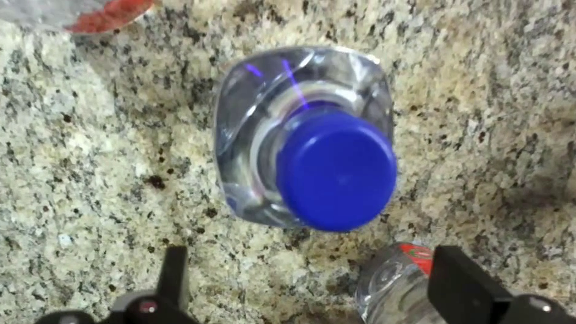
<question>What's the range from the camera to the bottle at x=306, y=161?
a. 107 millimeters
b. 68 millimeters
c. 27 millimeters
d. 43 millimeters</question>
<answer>a</answer>
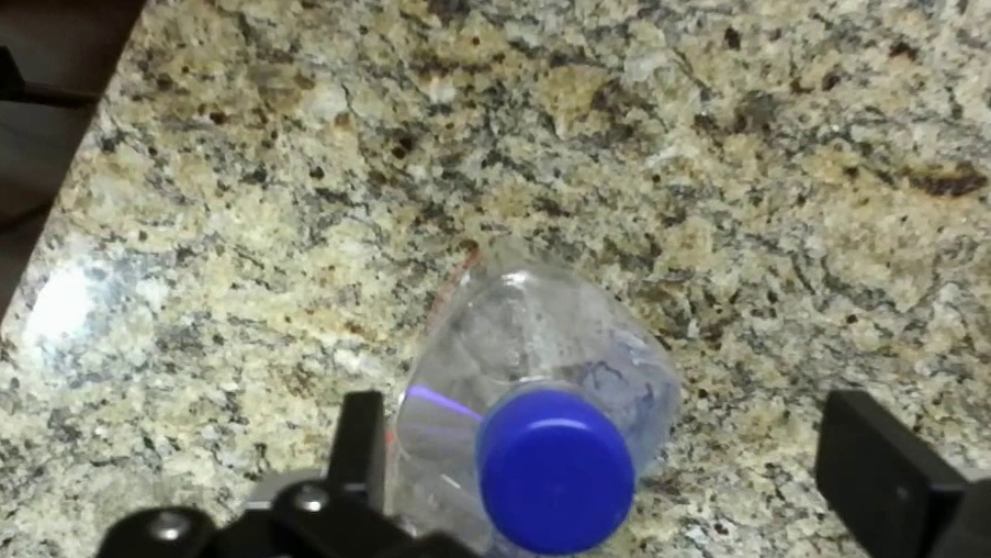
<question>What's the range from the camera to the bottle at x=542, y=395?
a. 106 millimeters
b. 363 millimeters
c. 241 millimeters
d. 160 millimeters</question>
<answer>d</answer>
